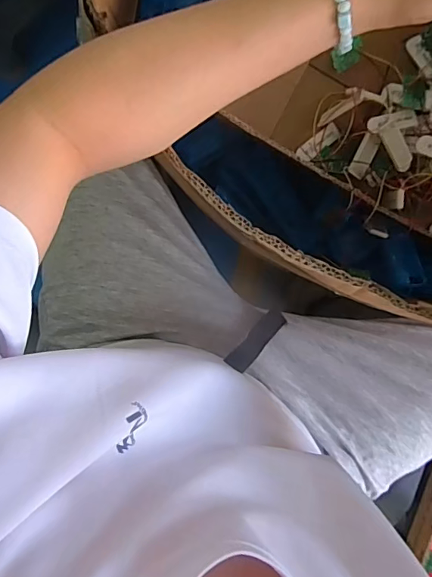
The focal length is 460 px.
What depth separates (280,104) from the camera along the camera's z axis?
54.2cm

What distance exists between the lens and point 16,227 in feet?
0.781

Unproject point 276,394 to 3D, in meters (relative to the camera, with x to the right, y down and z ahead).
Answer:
(0.060, 0.111, 0.487)

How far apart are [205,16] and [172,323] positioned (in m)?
0.307

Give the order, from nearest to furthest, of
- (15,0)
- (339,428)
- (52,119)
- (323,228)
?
(52,119), (339,428), (323,228), (15,0)

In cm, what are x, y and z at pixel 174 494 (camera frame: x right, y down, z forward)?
(-2.3, 10.7, 23.5)

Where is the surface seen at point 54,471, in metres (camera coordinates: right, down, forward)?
(-0.068, 0.076, 0.182)

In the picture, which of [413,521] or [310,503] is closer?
[310,503]

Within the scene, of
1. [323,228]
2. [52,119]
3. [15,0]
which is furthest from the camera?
[15,0]

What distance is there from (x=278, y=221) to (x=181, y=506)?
431 millimetres

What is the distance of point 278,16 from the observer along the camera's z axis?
290 millimetres

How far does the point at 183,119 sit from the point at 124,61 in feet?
0.178

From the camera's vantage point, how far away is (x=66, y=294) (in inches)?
20.23

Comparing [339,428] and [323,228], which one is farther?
[323,228]

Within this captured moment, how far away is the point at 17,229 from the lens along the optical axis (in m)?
0.239

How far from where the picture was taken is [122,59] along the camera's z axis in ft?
0.934

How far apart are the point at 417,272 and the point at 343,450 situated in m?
0.234

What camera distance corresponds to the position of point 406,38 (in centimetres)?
54.8

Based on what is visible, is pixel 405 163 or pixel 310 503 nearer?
pixel 310 503

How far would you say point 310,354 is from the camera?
533mm

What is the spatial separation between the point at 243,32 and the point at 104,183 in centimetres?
28.7

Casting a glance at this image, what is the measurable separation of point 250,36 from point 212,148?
28.5cm

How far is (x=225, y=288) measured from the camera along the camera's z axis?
1.816 ft
